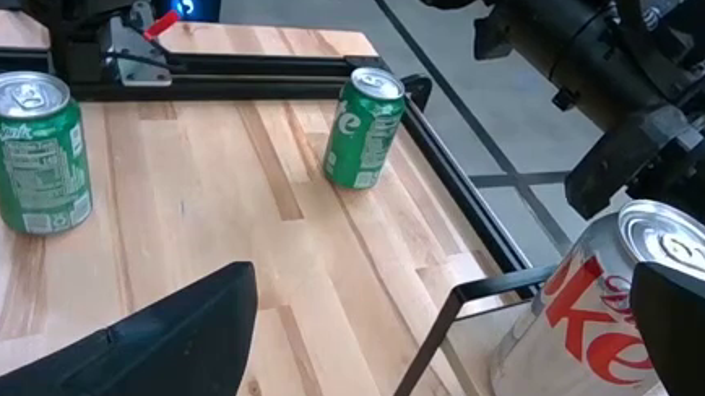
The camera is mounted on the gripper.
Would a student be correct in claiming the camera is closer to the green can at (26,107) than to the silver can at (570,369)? no
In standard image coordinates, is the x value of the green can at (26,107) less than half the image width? yes
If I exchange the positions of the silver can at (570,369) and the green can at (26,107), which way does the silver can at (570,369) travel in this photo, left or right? left
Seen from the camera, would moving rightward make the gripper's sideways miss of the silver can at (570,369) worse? no
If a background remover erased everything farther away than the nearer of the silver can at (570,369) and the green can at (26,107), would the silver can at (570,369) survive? yes
